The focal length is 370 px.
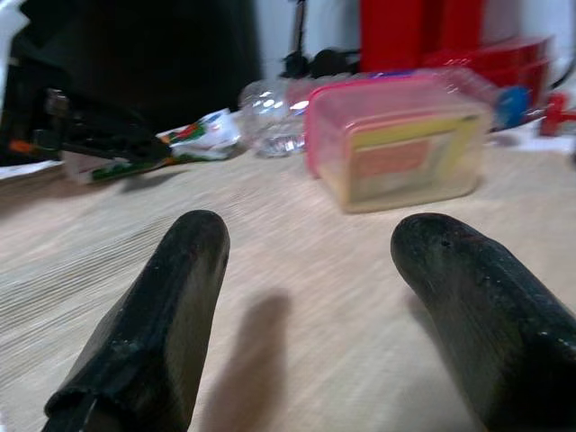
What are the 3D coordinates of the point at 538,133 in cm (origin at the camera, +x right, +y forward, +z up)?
(21.7, 31.6, 6.9)

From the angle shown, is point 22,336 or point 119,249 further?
point 119,249

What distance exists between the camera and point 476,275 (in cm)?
6.8

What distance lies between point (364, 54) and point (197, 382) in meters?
0.366

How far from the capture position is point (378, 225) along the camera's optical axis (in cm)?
19.8

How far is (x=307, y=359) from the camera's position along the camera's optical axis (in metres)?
0.119

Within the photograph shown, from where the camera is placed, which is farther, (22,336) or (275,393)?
(22,336)

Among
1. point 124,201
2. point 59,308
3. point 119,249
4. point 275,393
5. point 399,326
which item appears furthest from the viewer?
point 124,201

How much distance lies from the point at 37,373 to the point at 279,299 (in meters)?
0.090

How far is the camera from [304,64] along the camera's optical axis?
0.515 meters

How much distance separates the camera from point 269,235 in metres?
0.198

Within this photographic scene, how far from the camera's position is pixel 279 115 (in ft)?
0.991

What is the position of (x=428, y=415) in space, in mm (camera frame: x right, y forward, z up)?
(38, 99, -56)

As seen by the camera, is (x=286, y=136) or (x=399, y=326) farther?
(x=286, y=136)

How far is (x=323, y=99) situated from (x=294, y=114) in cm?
7.0

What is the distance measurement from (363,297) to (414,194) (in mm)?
93

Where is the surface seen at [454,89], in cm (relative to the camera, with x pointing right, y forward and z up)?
(11.9, 26.3, 9.0)

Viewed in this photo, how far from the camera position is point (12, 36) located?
0.216 meters

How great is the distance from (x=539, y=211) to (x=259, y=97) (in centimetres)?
21.6

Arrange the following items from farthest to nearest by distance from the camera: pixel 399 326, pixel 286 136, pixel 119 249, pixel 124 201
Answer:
1. pixel 286 136
2. pixel 124 201
3. pixel 119 249
4. pixel 399 326

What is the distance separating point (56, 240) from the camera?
0.704ft

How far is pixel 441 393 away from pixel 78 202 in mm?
263

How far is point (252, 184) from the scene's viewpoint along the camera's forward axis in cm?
26.7
